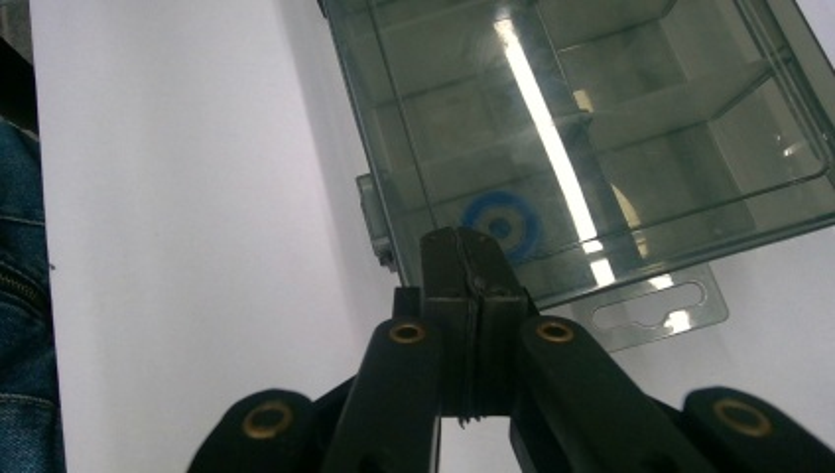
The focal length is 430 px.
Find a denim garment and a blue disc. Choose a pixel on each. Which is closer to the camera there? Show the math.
Denim garment: pixel (30, 412), depth ≈ 18.3 cm
Blue disc: pixel (499, 209), depth ≈ 15.8 cm
Comparison: 15.8 < 18.3
Closer to the camera: blue disc
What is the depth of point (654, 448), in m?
0.048
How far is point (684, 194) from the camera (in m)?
0.163
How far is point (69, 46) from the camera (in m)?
0.202
